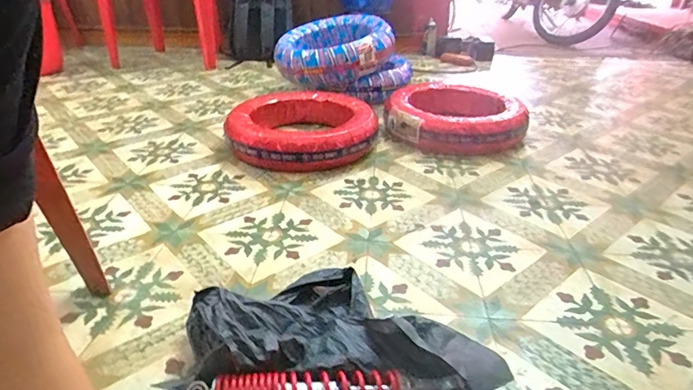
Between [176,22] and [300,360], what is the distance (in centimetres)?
226.9

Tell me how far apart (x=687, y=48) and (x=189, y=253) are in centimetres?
244.5

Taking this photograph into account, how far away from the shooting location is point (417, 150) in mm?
1327

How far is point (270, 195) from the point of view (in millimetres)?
1121

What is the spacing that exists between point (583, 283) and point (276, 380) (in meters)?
0.56

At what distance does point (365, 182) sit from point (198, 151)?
0.52 metres

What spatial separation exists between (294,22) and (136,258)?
180.7 cm

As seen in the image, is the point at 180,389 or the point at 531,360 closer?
the point at 180,389

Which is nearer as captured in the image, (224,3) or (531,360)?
(531,360)

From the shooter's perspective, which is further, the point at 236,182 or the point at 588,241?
the point at 236,182

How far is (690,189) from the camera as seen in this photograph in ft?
3.73

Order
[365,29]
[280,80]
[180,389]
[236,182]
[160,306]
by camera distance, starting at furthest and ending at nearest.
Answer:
1. [280,80]
2. [365,29]
3. [236,182]
4. [160,306]
5. [180,389]

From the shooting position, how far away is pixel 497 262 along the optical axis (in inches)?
34.49

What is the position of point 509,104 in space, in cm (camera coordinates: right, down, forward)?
(49.2, -27.3, 141.6)

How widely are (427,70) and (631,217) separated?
141.8 centimetres

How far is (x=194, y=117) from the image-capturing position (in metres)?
1.61

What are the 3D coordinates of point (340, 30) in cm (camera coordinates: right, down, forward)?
(-2.4, -64.0, 182.4)

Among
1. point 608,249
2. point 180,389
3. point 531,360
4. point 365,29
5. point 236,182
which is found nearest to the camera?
point 180,389

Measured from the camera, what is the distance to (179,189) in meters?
1.15

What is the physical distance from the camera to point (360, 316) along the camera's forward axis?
2.385ft

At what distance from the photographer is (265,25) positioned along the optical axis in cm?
242.3

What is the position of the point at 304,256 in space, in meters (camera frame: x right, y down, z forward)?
(-0.081, 0.118, 0.903)

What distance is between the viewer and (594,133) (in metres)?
1.58
